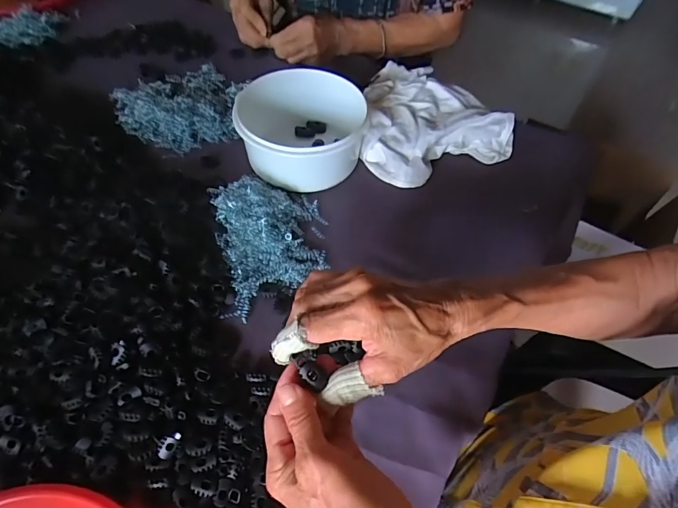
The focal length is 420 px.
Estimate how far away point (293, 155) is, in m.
0.494
